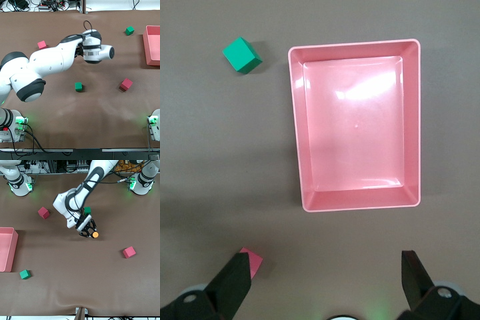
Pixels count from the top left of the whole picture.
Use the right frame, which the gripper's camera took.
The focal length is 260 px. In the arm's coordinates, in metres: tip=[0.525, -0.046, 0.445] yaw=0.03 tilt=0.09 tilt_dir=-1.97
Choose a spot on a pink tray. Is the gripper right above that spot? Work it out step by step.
Pink tray: at (295, 127)
Spot straight below the gripper: (343, 148)
Gap right in the image ≈ -0.090 m
Gap up in the image ≈ 0.057 m
Image right, in the arm's axes = (cos(yaw), sin(yaw)) = (cos(0.03), sin(0.03)) = (1.000, 0.030)
Image up, in the arm's axes = (-sin(yaw), cos(yaw)) = (-0.030, 1.000)
Move = gap right × image right + gap up × image up = -0.090 × (1.000, 0.030) + 0.057 × (-0.030, 1.000) = (-0.092, 0.054) m
Target = tip + move = (0.525, -0.046) + (-0.092, 0.054) = (0.433, 0.008) m
Length of the move = √((-0.092)² + 0.054²) = 0.107 m
Lined up (within 0.02 m)? 0.107 ≥ 0.02, so no
